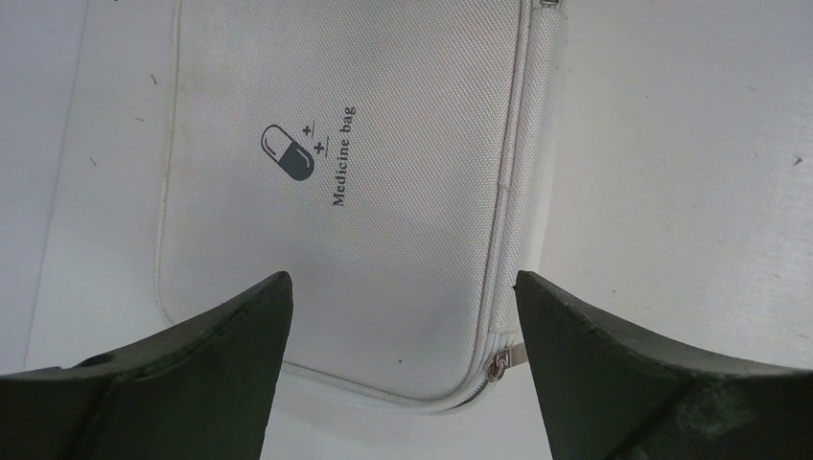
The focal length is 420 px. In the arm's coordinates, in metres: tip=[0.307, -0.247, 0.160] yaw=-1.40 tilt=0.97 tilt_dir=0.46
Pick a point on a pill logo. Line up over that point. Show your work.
Pill logo: at (283, 149)
Spot straight below the gripper: (448, 271)
Error right in the image ≈ -0.093 m
Error up in the image ≈ 0.067 m
Image right, in the arm's axes = (cos(yaw), sin(yaw)) = (cos(-1.40), sin(-1.40)) = (0.170, -0.985)
Image up, in the arm's axes = (-sin(yaw), cos(yaw)) = (0.985, 0.170)
Move = error right * image right + error up * image up = -0.093 * (0.170, -0.985) + 0.067 * (0.985, 0.170) = (0.050, 0.103) m
Target = tip + move = (0.307, -0.247) + (0.050, 0.103) = (0.357, -0.144) m
Length of the move = sqrt(0.050^2 + 0.103^2) = 0.114 m
Lined up before moving (within 0.02 m)? 0.114 >= 0.02, so no
